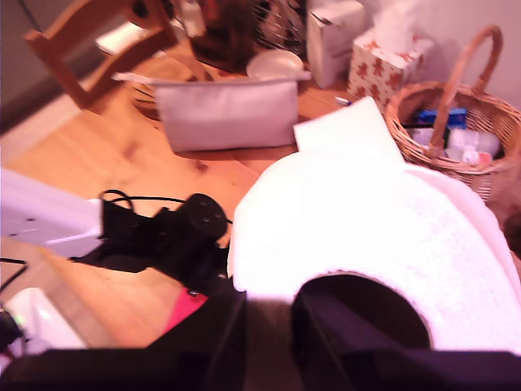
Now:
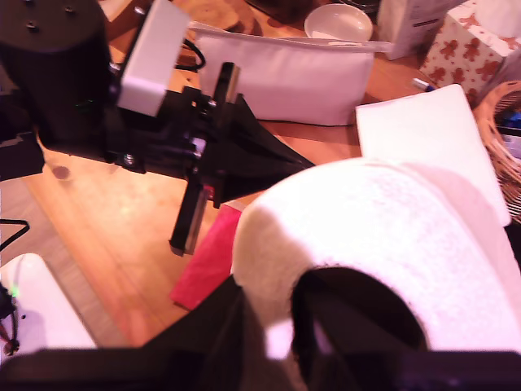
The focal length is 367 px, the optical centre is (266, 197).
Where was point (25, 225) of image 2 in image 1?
[23, 264]
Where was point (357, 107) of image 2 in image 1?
[294, 126]
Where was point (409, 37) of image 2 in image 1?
[332, 66]
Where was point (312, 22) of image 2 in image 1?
[253, 68]
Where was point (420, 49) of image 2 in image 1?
[344, 75]
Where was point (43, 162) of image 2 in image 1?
moved
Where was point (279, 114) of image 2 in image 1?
[233, 142]
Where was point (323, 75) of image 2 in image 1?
[261, 104]
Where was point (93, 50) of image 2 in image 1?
moved
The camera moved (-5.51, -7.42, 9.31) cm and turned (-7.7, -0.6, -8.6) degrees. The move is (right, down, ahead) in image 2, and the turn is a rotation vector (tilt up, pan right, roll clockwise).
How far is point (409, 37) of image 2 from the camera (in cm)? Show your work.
Same point in image 1: (332, 66)
Lens distortion: small
Without the rotation = (332, 66) rotated by (7.7, 0.6, 8.6) degrees = (364, 20)
Shift in x = 364 - 409 = -45 px
Pixels from centre = 364 - 266 = 98 px
Depth = (focal length · move right - pixels from centre · move ahead) / shift = (367 · (-5.51) - 98 · 9.31) / (-45) = (-2022.17 - 912.38) / (-45) = -2934.55 / (-45) = 65.2 cm
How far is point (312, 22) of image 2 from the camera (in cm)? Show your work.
Same point in image 1: (253, 68)
Lens distortion: small
Without the rotation = (253, 68) rotated by (7.7, 0.6, 8.6) degrees = (281, 9)
Shift in x = 281 - 312 = -31 px
Pixels from centre = 281 - 266 = 15 px
Depth = (focal length · move right - pixels from centre · move ahead) / shift = (367 · (-5.51) - 15 · 9.31) / (-31) = (-2022.17 - 139.65) / (-31) = -2161.82 / (-31) = 69.7 cm
